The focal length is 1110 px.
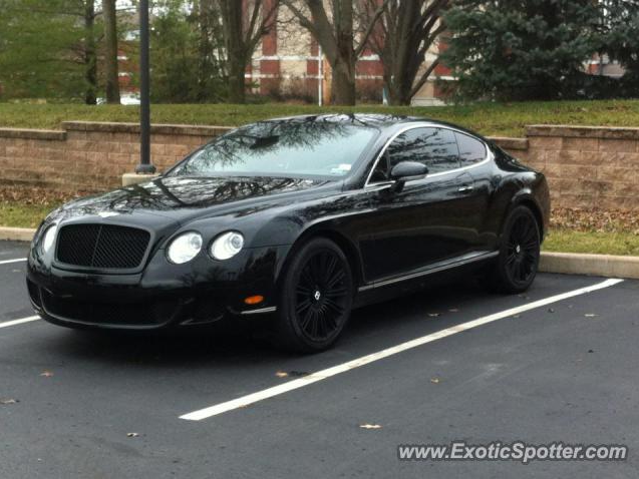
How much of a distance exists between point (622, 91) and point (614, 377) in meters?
12.6

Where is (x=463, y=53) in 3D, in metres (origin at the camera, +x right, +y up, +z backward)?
(2.34, 3.01, -18.00)

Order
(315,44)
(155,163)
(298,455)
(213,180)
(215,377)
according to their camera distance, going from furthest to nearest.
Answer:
(315,44) → (155,163) → (213,180) → (215,377) → (298,455)

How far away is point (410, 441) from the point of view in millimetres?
5399

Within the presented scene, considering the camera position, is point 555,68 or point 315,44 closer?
point 555,68

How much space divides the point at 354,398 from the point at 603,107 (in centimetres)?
1125

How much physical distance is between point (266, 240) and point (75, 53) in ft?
109

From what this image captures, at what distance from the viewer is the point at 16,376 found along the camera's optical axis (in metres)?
6.75

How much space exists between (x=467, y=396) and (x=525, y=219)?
143 inches

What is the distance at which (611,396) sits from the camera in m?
6.24

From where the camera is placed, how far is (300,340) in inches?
279

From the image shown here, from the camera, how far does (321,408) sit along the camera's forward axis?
19.7 feet

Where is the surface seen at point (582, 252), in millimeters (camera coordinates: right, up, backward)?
(2589, -124, -10970)

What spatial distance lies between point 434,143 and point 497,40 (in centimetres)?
873

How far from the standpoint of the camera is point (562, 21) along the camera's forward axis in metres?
17.5

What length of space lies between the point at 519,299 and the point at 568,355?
209cm

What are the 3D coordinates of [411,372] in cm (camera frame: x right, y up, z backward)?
(57, -81, -682)

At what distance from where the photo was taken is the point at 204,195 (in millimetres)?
7379

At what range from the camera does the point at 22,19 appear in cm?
3415

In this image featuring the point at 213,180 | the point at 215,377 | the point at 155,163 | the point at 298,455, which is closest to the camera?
the point at 298,455

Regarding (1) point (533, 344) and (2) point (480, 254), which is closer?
(1) point (533, 344)

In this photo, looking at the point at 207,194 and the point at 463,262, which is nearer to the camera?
the point at 207,194

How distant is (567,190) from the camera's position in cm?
1429
